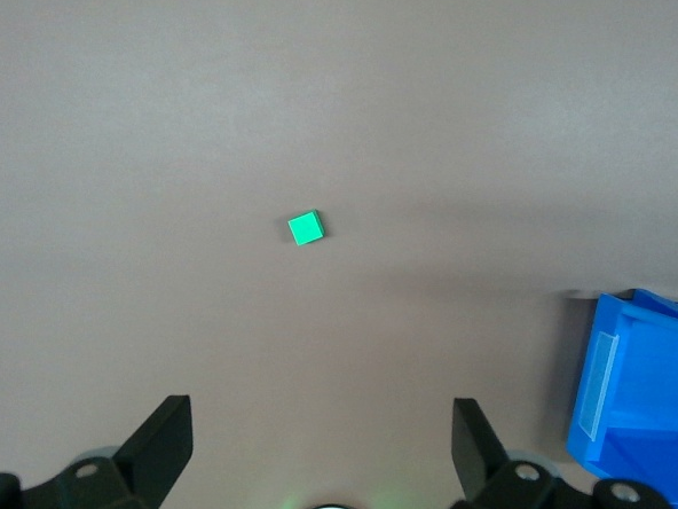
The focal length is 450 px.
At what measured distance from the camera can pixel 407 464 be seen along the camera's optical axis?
26.76 inches

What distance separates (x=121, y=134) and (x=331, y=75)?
0.944 ft

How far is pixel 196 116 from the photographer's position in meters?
0.584

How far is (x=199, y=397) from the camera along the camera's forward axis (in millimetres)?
673

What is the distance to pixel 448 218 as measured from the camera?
59.4cm

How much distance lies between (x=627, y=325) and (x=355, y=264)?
0.357 m

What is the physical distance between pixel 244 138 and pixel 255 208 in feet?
0.304

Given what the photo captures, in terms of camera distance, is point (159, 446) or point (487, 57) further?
point (487, 57)

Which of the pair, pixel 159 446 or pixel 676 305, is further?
pixel 676 305

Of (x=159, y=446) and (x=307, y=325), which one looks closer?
(x=159, y=446)

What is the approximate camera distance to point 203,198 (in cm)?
60.8

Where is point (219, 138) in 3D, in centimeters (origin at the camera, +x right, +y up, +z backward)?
(-15.7, 15.3, -58.9)

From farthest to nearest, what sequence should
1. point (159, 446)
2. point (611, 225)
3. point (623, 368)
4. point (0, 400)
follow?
1. point (0, 400)
2. point (623, 368)
3. point (611, 225)
4. point (159, 446)

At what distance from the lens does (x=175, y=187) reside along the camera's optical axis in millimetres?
606

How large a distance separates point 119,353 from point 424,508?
20.88 inches

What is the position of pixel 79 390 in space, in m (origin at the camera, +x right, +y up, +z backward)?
(-0.396, -0.207, -0.681)

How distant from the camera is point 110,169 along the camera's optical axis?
604mm

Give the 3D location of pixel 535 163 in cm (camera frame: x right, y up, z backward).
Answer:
(25.7, 11.9, -57.3)

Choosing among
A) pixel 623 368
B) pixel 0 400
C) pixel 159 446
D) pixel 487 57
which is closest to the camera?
pixel 159 446

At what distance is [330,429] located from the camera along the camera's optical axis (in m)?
0.673

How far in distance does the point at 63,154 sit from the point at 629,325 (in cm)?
77.3

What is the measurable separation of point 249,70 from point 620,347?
58.9 cm

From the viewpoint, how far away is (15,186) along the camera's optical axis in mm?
617
